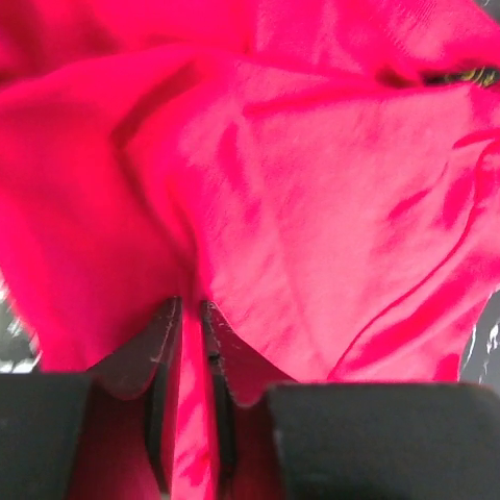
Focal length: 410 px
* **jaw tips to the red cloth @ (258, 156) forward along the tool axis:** 0.026 meters
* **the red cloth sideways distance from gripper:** right: 0.022 meters
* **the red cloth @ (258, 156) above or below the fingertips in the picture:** above
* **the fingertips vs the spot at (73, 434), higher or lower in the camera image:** higher
